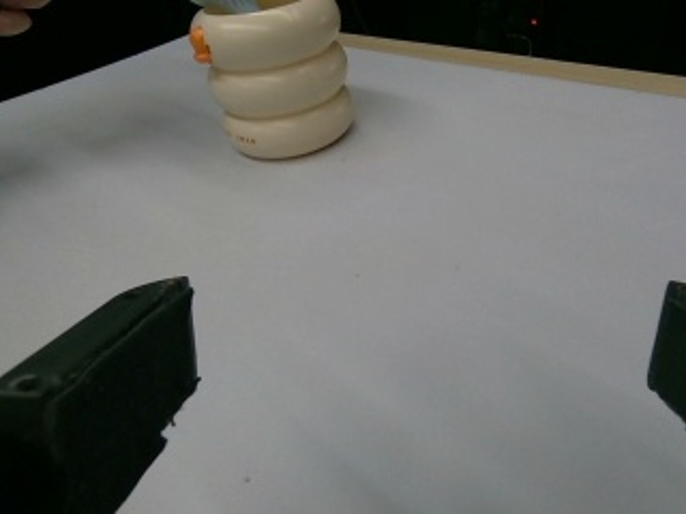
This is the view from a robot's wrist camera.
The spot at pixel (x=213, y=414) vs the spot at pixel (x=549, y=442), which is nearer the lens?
spot at pixel (x=549, y=442)

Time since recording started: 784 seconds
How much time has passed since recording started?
784 seconds

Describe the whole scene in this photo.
Two dark gripper jaws reach in from the left and right edges over a mostly bare, pale tabletop. Near the far edge stands a cream-colored, ringed container with a small orange piece on its side. The background beyond the table is dark, and part of a hand shows at the top left.

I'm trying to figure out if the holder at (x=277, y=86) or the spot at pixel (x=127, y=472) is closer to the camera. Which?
spot at pixel (x=127, y=472)

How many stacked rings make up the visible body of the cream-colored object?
The cream-colored object shows three stacked rings.

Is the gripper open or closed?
Wide open

